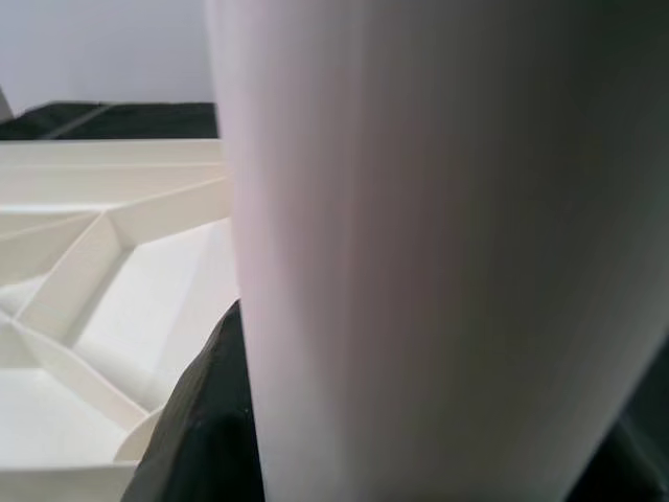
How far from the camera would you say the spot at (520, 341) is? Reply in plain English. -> 5.0 cm, roughly.
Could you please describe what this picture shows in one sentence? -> A large, blurry, pale smooth object fills much of the view up close, with a white piece divided by raised ridges to its left, some dark material around them, and a plain light grey background at the top.
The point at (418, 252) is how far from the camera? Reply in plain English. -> Looks like 4.7 cm.
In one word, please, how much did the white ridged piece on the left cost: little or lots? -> Unknown
